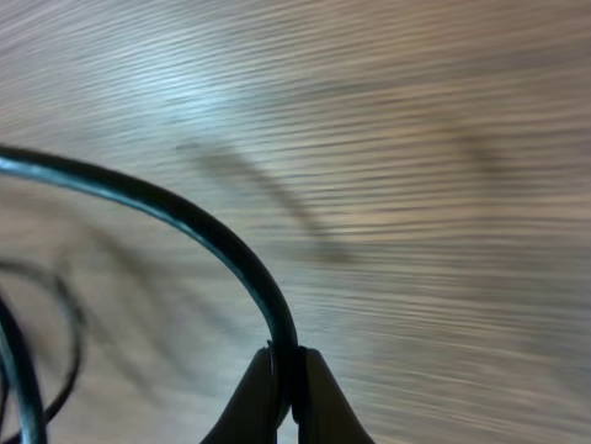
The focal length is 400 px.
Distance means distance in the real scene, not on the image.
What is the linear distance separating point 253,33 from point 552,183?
0.11 m

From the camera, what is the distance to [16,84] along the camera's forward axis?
200mm

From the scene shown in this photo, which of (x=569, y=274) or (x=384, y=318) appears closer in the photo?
(x=569, y=274)

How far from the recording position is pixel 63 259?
21.9cm

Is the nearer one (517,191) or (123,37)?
(517,191)

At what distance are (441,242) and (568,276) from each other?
0.04 m

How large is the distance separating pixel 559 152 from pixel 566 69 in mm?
23

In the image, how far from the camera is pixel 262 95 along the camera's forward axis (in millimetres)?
148

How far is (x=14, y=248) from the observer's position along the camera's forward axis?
236 mm

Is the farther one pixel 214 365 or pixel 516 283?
pixel 214 365

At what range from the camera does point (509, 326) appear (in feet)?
0.44

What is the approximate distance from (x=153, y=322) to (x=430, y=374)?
0.440 ft

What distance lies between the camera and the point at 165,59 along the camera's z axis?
6.32 inches

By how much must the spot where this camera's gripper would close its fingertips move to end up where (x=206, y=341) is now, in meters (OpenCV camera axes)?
(-0.041, 0.022, 0.095)

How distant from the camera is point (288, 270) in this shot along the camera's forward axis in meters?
0.16

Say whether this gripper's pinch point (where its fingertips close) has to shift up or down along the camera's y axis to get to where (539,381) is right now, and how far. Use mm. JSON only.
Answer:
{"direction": "down", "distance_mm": 19}

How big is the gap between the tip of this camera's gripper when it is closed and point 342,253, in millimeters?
63

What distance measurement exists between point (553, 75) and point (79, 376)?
277 mm

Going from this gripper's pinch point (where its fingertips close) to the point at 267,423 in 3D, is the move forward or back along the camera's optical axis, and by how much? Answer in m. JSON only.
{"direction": "back", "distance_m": 0.033}

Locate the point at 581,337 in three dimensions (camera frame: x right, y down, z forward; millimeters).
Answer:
(90, 36, 125)

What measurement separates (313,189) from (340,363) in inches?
2.83

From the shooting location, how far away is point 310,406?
0.07 m

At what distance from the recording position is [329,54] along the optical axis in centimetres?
13.4

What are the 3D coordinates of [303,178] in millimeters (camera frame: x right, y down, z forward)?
(3, -16, 149)

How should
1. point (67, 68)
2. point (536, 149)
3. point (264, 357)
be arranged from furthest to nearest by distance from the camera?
point (67, 68) → point (536, 149) → point (264, 357)

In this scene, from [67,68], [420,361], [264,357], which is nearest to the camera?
[264,357]

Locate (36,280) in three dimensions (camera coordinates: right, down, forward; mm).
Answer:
(-155, 35, 234)
